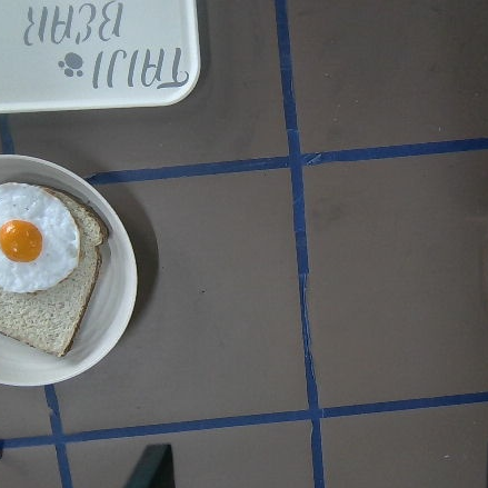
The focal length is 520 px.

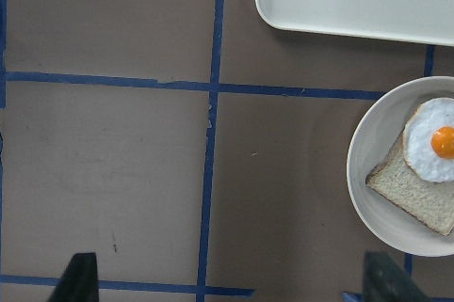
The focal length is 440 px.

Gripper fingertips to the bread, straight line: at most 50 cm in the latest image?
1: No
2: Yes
2
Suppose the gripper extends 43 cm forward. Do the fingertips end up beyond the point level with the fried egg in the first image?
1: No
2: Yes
2
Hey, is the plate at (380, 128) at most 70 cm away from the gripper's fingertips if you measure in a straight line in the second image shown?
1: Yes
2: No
1
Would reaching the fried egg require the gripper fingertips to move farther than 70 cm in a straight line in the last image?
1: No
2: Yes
1
